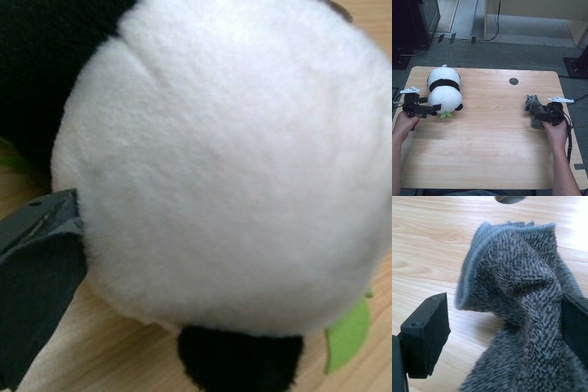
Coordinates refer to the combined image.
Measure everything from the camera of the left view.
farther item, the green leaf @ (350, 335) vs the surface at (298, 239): The green leaf @ (350, 335)
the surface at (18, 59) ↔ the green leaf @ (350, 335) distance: 183 mm
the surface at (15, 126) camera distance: 124 mm
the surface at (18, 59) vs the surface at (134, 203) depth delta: 32 mm
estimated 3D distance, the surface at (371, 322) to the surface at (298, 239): 135 mm
